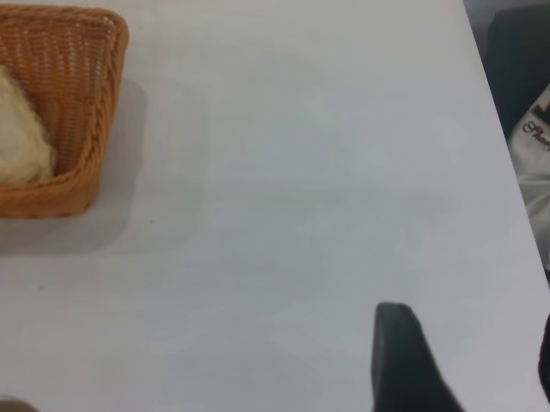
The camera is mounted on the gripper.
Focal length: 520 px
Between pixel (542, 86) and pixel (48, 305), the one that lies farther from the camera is pixel (542, 86).
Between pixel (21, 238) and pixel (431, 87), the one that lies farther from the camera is pixel (431, 87).
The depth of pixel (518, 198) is 50.9 centimetres.
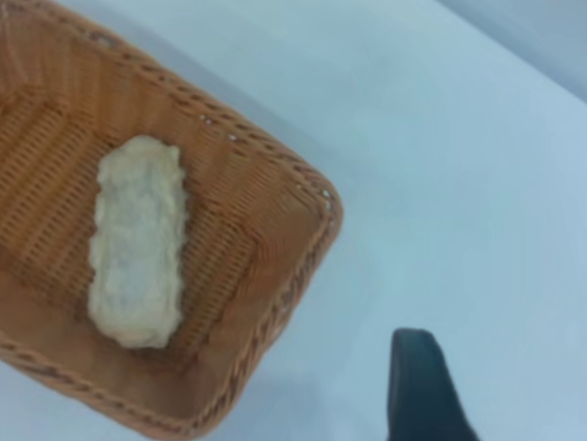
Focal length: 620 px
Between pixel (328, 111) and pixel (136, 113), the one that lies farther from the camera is pixel (328, 111).
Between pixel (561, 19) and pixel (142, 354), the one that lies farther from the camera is pixel (561, 19).
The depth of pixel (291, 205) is 44.0 centimetres.
